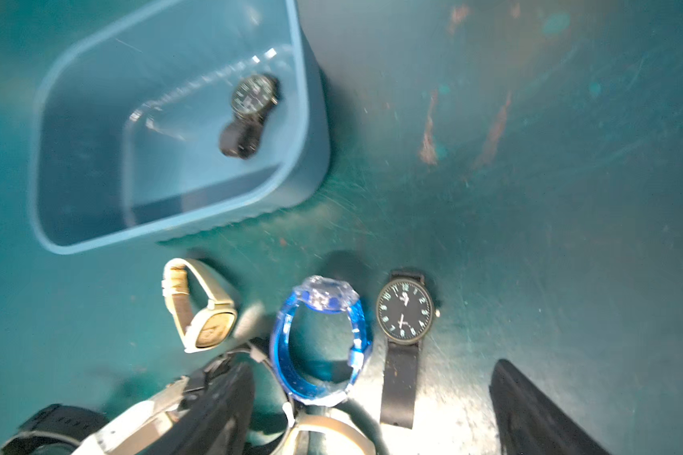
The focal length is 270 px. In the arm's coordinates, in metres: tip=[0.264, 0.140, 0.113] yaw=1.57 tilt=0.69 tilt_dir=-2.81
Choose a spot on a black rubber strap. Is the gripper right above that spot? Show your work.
Black rubber strap: at (402, 363)
Where the gripper would land: (401, 338)
Error right in the picture: about -0.001 m
Error up in the picture: about -0.016 m
Picture right, in the arm's axes = (cos(yaw), sin(yaw)) = (cos(1.57), sin(1.57)) = (0.001, 1.000)
Picture up, in the arm's axes = (-sin(yaw), cos(yaw)) = (-1.000, 0.001)
Move = error right * picture right + error up * picture up = -0.001 * (0.001, 1.000) + (-0.016) * (-1.000, 0.001) = (0.016, -0.001) m
Goal = tip + move = (0.264, 0.140) + (0.016, -0.001) = (0.280, 0.139) m
Length of the move = sqrt(0.016^2 + (-0.001)^2) = 0.016 m
Lined up (within 0.02 m)? 0.016 < 0.02, so yes
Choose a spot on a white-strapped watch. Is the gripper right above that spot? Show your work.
White-strapped watch: at (203, 328)
Where the gripper would land: (401, 338)
Error right in the picture: about -0.147 m
Error up in the picture: about 0.002 m
Picture right, in the arm's axes = (cos(yaw), sin(yaw)) = (cos(1.57), sin(1.57)) = (0.001, 1.000)
Picture up, in the arm's axes = (-sin(yaw), cos(yaw)) = (-1.000, 0.001)
Move = error right * picture right + error up * picture up = -0.147 * (0.001, 1.000) + 0.002 * (-1.000, 0.001) = (-0.002, -0.147) m
Goal = tip + move = (0.264, 0.140) + (-0.002, -0.147) = (0.262, -0.007) m
Length of the move = sqrt((-0.002)^2 + (-0.147)^2) = 0.147 m
Lined up (within 0.02 m)? 0.147 >= 0.02, so no
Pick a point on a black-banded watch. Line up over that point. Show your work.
Black-banded watch: at (407, 313)
Where the gripper would land: (401, 338)
Error right in the picture: about 0.004 m
Error up in the picture: about 0.016 m
Picture right, in the arm's axes = (cos(yaw), sin(yaw)) = (cos(1.57), sin(1.57)) = (0.001, 1.000)
Picture up, in the arm's axes = (-sin(yaw), cos(yaw)) = (-1.000, 0.001)
Move = error right * picture right + error up * picture up = 0.004 * (0.001, 1.000) + 0.016 * (-1.000, 0.001) = (-0.016, 0.004) m
Goal = tip + move = (0.264, 0.140) + (-0.016, 0.004) = (0.248, 0.144) m
Length of the move = sqrt((-0.016)^2 + 0.004^2) = 0.016 m
Lined up to begin with (within 0.02 m)? 0.016 < 0.02, so yes
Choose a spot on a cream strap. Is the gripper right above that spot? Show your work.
Cream strap: at (324, 425)
Where the gripper would land: (401, 338)
Error right in the picture: about -0.052 m
Error up in the picture: about -0.053 m
Picture right, in the arm's axes = (cos(yaw), sin(yaw)) = (cos(1.57), sin(1.57)) = (0.001, 1.000)
Picture up, in the arm's axes = (-sin(yaw), cos(yaw)) = (-1.000, 0.001)
Move = error right * picture right + error up * picture up = -0.052 * (0.001, 1.000) + (-0.053) * (-1.000, 0.001) = (0.053, -0.052) m
Goal = tip + move = (0.264, 0.140) + (0.053, -0.052) = (0.317, 0.088) m
Length of the move = sqrt(0.053^2 + (-0.052)^2) = 0.074 m
Lined up (within 0.02 m)? 0.074 >= 0.02, so no
